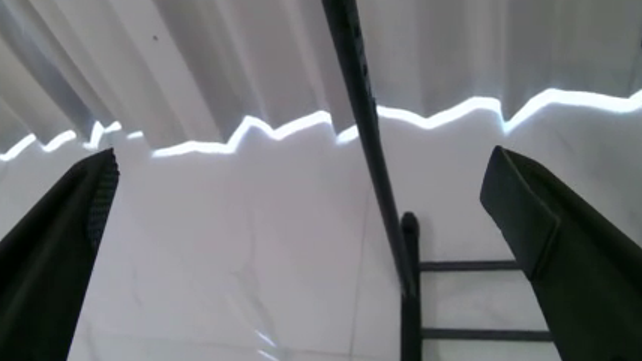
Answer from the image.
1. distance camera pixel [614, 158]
Roughly 110.0 centimetres
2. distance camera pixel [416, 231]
Roughly 107.6 centimetres
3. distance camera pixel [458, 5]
Roughly 106.4 centimetres
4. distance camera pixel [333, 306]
Roughly 101.7 centimetres
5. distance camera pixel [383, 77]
Roughly 123.4 centimetres
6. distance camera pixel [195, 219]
Roughly 124.0 centimetres
